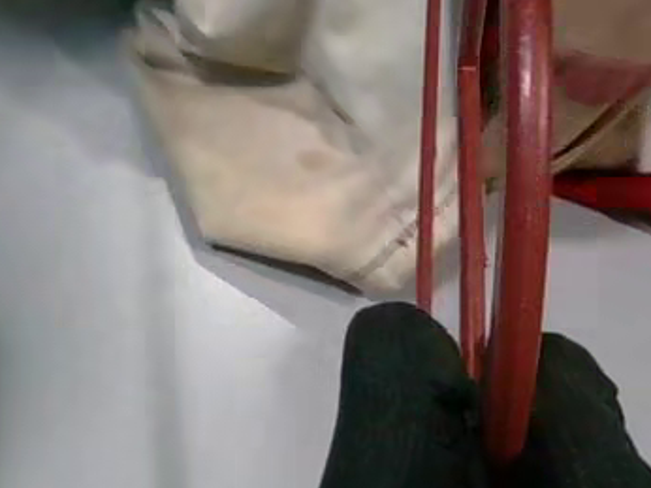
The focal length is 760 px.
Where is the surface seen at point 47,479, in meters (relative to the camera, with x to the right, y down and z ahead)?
(-0.074, 0.064, 0.210)

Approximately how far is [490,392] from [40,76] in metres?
0.275

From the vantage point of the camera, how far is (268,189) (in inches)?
10.66

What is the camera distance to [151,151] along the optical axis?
29.1cm

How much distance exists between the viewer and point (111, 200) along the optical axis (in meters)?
0.274

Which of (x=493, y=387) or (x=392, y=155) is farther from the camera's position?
(x=392, y=155)

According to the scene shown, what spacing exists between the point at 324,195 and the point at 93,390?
0.099m

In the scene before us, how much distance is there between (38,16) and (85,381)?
0.166 metres

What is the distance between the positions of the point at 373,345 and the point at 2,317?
190 mm

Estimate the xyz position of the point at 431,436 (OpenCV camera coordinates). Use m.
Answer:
(0.009, 0.017, 0.064)

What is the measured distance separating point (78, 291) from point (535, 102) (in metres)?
0.209

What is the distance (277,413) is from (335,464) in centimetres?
17.2

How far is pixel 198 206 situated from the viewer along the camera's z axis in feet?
0.881

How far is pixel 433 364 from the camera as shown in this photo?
73 millimetres

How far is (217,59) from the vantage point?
0.951 feet

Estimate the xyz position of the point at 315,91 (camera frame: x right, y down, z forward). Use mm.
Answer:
(-3, -56, 283)

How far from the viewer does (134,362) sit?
237 millimetres

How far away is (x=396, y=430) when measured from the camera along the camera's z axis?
65 mm

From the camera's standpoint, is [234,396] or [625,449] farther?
[234,396]

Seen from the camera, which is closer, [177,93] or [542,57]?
[542,57]

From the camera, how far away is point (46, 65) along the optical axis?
0.307 metres
